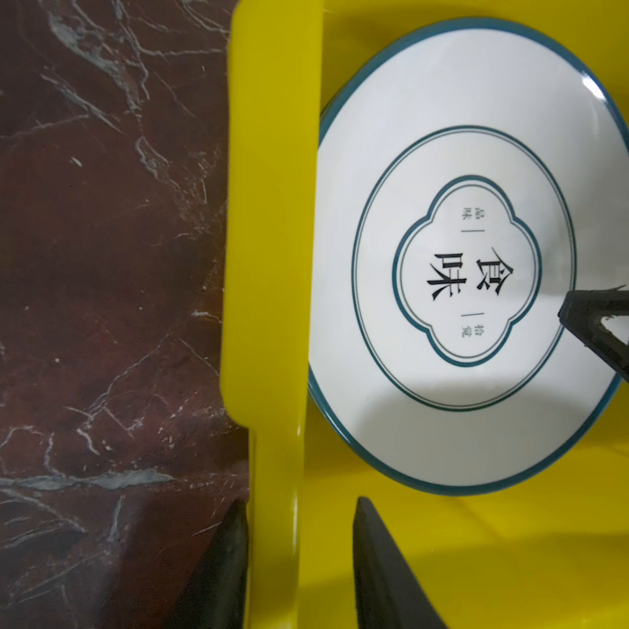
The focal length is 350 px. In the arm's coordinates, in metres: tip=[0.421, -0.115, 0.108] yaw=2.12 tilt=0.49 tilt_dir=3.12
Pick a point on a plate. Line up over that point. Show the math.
Plate: at (480, 195)
Where the gripper would land: (297, 517)
Offset right in the picture ~ 0.113 m
Offset up in the picture ~ 0.101 m
Picture right, in the arm's axes = (cos(yaw), sin(yaw)) = (cos(2.12), sin(2.12)) = (-0.522, 0.853)
Picture up, in the arm's axes = (-sin(yaw), cos(yaw)) = (-0.853, -0.522)
Move = offset right * picture right + offset up * picture up = 0.113 * (-0.522, 0.853) + 0.101 * (-0.853, -0.522) = (-0.145, 0.044) m
New position = tip + move = (0.421, -0.115) + (-0.145, 0.044) = (0.276, -0.071) m
Length of the move = sqrt((-0.145)**2 + 0.044**2) = 0.152 m
Lined up already (within 0.02 m)? 0.152 >= 0.02, so no
